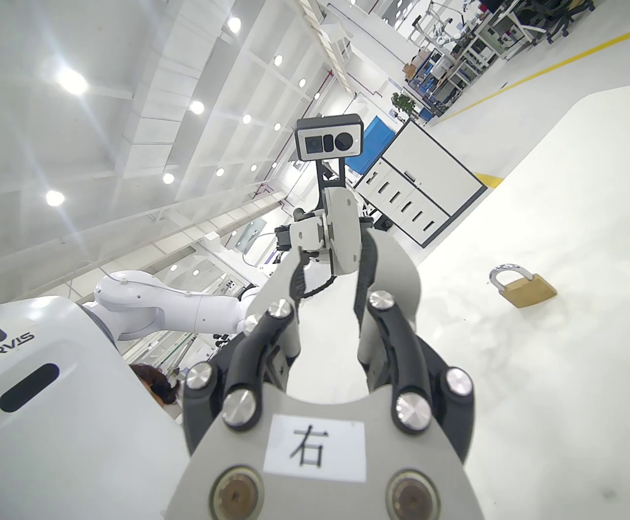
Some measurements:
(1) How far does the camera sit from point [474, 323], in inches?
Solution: 12.1in.
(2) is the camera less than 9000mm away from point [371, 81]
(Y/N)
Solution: Y.
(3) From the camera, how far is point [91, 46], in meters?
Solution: 2.117m.
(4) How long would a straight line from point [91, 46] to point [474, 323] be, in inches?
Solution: 152.0in.
